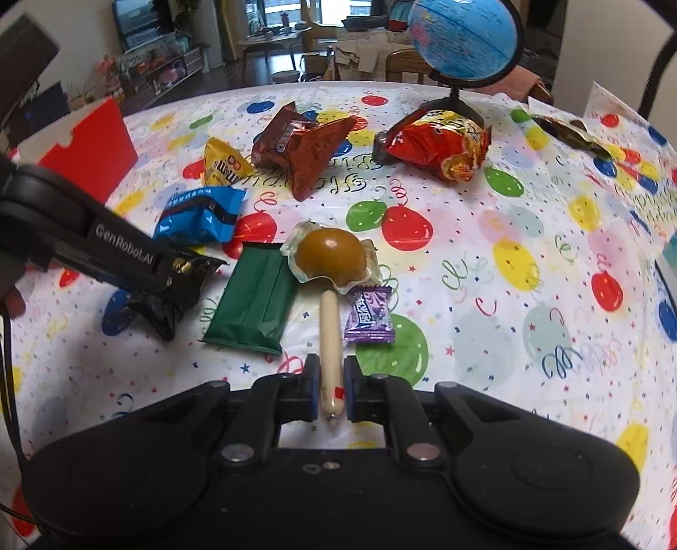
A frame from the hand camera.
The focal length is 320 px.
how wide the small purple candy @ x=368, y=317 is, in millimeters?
25 mm
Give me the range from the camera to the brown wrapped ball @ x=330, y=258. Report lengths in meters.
0.193 m
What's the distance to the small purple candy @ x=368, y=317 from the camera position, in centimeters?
18.2 cm
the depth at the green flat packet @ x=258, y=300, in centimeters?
19.4 cm
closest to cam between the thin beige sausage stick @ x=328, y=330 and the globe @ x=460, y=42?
the thin beige sausage stick
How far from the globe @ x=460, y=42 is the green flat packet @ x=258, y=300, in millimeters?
334 mm
